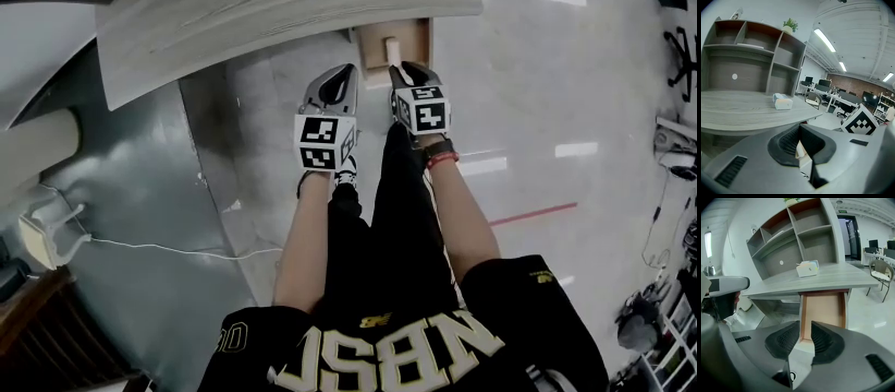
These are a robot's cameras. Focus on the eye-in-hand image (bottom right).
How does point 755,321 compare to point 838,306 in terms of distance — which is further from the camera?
point 755,321

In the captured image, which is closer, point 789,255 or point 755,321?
point 789,255

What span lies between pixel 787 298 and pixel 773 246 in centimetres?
59.3

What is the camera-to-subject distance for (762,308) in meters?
0.691

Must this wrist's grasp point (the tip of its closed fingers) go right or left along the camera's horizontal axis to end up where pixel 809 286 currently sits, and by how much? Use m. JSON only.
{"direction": "right", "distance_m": 0.027}

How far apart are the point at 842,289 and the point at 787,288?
19.6 cm

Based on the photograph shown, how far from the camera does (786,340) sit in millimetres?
73

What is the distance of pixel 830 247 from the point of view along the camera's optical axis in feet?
1.099

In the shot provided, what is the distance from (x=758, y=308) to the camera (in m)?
0.653

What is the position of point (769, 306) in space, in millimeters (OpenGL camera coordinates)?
(-403, -158, -781)

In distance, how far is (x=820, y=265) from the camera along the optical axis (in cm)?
38.2

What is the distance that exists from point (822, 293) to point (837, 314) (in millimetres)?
123

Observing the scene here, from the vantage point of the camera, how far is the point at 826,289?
0.144m

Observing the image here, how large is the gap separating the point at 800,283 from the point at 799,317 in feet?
0.453

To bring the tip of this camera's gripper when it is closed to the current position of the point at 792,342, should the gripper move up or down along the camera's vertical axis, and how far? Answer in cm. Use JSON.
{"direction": "down", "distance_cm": 3.4}

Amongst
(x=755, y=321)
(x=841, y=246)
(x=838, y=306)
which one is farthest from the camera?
(x=755, y=321)

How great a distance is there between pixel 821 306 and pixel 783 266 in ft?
1.950

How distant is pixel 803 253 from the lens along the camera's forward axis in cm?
37.4

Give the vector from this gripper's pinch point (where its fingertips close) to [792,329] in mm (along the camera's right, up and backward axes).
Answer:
(-17, -7, 19)

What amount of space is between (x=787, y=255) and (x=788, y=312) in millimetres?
642

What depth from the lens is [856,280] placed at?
11.1 cm

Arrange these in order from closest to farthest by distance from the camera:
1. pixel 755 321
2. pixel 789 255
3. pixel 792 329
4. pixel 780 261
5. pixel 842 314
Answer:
1. pixel 792 329
2. pixel 842 314
3. pixel 789 255
4. pixel 780 261
5. pixel 755 321

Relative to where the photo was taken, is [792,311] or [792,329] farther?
[792,311]

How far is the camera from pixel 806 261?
0.262 meters

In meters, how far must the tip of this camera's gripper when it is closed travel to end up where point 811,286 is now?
0.101

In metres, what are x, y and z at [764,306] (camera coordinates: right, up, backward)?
(-0.450, -0.158, -0.718)

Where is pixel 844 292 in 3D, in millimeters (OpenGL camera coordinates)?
(171, 9, -172)
